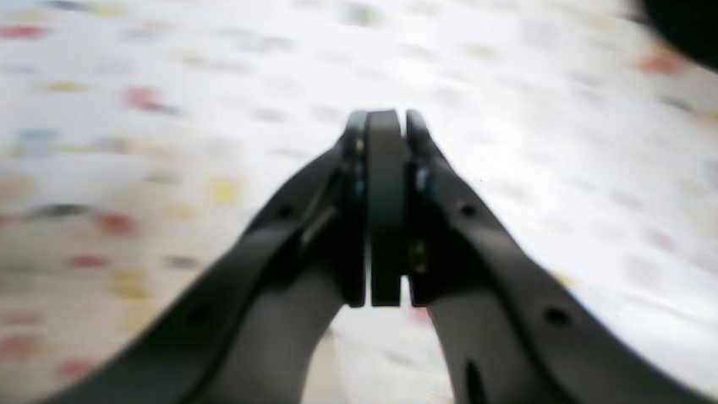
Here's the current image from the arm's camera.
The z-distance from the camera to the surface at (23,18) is twenty-two centimetres.
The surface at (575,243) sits nineteen centimetres from the camera.
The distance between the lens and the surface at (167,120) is twenty-one centimetres.
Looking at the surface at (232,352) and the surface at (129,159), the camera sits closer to the surface at (232,352).
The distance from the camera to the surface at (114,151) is twenty-one centimetres.
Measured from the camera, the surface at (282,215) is nine centimetres away.
